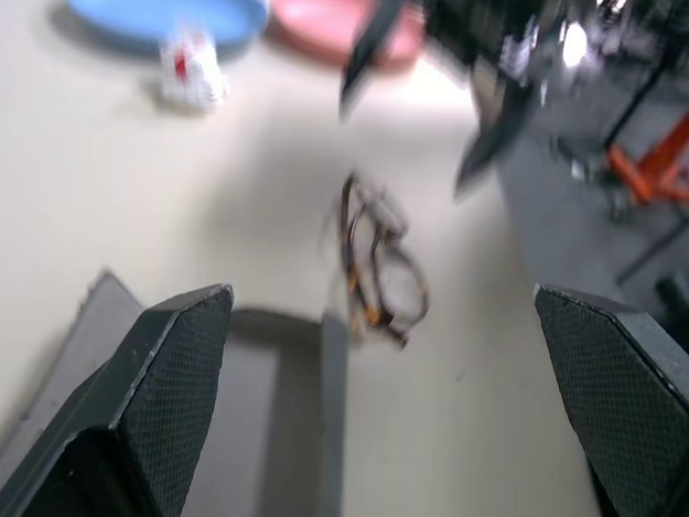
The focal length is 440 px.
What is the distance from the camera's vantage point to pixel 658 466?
62 mm

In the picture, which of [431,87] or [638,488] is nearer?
[638,488]

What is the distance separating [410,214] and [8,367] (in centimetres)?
24.1

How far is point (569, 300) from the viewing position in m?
0.089

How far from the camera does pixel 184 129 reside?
330 millimetres

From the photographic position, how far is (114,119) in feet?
1.056

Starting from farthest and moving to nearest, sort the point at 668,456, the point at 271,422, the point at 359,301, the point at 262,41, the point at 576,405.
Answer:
1. the point at 262,41
2. the point at 359,301
3. the point at 271,422
4. the point at 576,405
5. the point at 668,456

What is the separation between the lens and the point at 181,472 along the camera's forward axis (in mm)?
71

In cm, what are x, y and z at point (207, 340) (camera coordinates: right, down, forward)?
(-2.7, 1.6, 8.6)

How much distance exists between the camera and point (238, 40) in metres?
0.416

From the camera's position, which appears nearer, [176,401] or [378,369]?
[176,401]

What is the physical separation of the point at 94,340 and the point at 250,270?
87 millimetres

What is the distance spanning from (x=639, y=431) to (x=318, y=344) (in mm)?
162

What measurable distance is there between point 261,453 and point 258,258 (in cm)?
11.1

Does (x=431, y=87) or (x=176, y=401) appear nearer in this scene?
(x=176, y=401)

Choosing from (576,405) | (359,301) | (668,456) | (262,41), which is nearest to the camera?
(668,456)

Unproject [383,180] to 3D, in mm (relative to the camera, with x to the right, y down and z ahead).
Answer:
(29, -59, 330)

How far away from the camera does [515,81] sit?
0.201 m

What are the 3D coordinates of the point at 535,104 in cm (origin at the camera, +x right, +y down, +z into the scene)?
(9.1, -7.4, 20.8)

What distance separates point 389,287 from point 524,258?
10.8 centimetres

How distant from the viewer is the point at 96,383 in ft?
0.204

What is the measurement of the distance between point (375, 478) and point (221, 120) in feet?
0.933

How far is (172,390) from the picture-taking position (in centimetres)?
6.9
